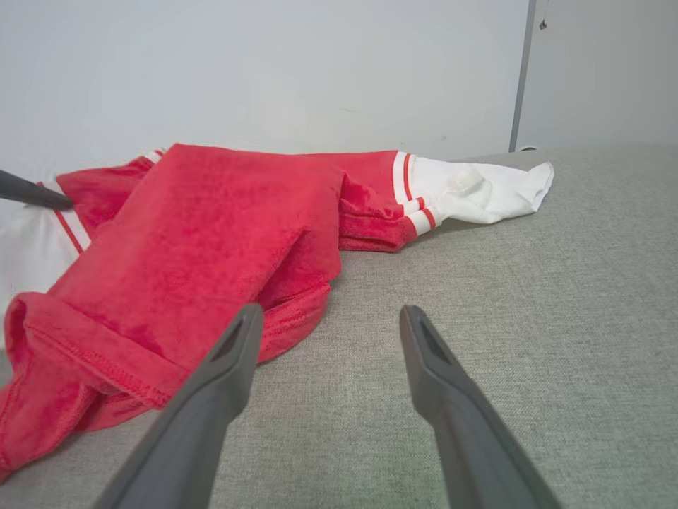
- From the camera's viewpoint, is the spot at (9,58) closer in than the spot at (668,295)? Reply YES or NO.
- NO
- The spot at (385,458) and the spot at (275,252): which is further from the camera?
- the spot at (275,252)
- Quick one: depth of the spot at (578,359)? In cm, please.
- 16.9 cm
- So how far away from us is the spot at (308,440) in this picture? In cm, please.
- 15.8 cm
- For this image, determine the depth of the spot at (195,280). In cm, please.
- 17.2 cm
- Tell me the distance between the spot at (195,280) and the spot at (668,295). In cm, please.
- 25.0 cm
